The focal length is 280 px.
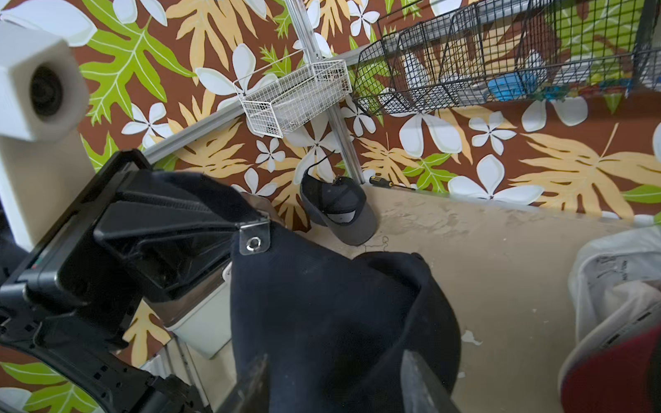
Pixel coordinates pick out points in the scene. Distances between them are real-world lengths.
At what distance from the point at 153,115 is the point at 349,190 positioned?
1.814 feet

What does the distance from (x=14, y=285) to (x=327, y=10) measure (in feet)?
2.721

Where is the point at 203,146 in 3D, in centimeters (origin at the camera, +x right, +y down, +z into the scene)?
(-33.0, -14.4, 73.3)

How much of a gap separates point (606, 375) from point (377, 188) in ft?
2.353

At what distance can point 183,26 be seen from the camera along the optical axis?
661 millimetres

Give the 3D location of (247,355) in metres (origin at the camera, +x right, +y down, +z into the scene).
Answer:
(-0.038, 0.063, 0.126)

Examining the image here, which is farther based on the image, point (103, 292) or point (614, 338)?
point (614, 338)

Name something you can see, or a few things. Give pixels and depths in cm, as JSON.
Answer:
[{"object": "buckle", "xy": [253, 239], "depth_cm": 14.5}]

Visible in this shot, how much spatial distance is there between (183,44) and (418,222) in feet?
2.301

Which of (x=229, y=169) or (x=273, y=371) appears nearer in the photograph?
(x=273, y=371)

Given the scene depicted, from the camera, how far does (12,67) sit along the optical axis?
9.4cm

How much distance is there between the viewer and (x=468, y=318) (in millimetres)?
477

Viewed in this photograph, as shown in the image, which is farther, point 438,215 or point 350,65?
point 350,65

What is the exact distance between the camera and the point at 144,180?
0.160 metres

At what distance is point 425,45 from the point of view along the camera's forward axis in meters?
0.582

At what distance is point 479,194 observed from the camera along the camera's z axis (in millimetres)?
736

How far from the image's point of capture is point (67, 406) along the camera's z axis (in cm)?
63.1

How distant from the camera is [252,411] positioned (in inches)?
2.90
